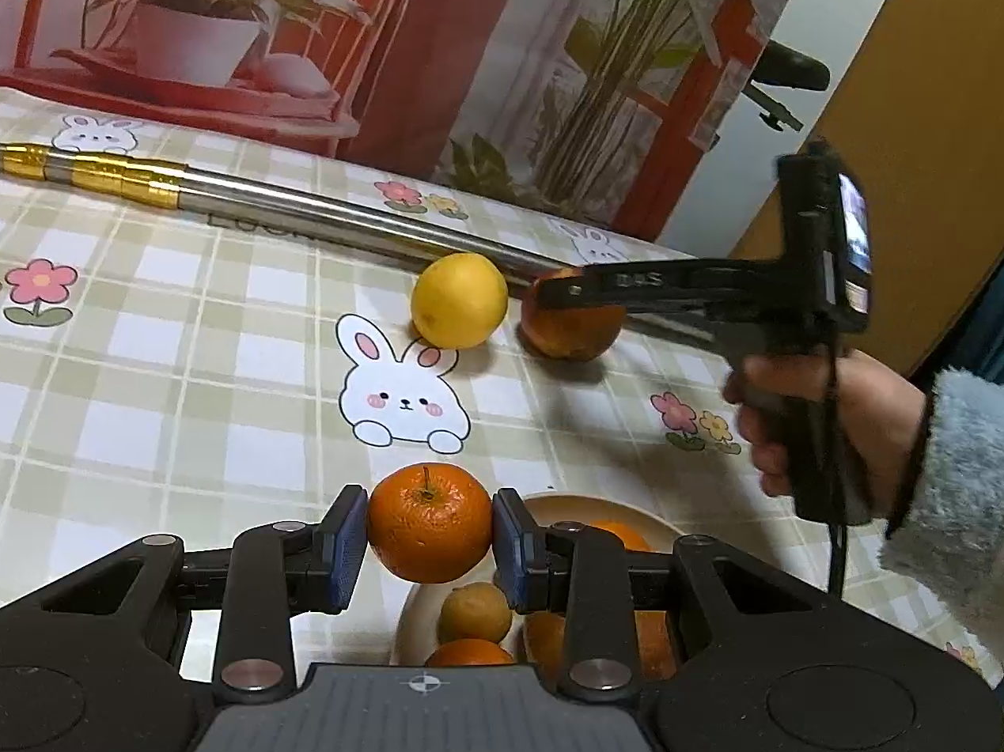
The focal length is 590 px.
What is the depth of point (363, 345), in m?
0.329
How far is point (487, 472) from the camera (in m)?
0.295
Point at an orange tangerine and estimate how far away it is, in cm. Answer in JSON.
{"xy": [429, 522], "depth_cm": 13.5}
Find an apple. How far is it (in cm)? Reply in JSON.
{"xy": [570, 331], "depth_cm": 36.1}
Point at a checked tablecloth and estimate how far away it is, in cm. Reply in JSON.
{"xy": [41, 379], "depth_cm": 23.1}
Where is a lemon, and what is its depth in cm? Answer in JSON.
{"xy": [460, 299], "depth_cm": 32.2}
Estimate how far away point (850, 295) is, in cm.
21.4
